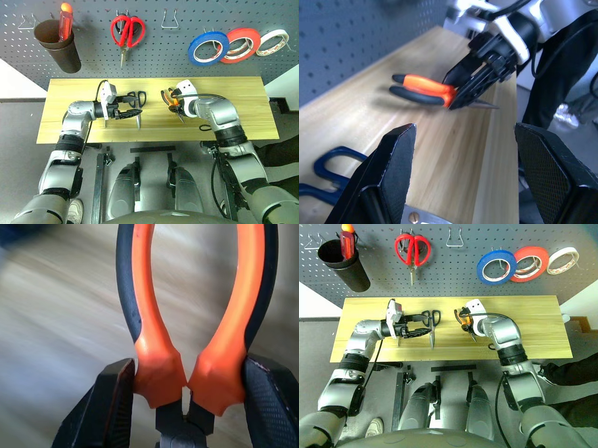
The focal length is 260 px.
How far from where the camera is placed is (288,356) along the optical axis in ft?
0.401

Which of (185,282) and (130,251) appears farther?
(185,282)

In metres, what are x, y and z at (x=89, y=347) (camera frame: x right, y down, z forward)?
(-0.034, 0.007, 0.151)

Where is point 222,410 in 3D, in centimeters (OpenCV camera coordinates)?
(2.5, 2.5, 8.6)

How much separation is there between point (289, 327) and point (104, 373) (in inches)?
3.66

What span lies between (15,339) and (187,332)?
0.343 feet

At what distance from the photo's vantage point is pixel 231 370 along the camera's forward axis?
3.24 inches

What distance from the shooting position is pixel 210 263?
13.4cm

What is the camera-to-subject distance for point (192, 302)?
0.136 m

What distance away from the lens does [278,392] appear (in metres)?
0.066

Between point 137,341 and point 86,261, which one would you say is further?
point 86,261

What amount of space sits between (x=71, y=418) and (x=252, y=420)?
0.185 ft

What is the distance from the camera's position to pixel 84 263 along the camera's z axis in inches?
5.99

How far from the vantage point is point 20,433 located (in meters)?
0.158

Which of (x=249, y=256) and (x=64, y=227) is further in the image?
(x=64, y=227)

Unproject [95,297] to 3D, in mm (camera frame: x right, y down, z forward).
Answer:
(-31, -22, 150)

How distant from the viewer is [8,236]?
16.4cm

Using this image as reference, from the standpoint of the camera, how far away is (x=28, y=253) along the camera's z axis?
161 mm

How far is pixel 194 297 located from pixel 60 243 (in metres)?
0.086

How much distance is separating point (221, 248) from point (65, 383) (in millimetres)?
114

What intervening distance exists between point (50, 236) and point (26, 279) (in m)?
0.030
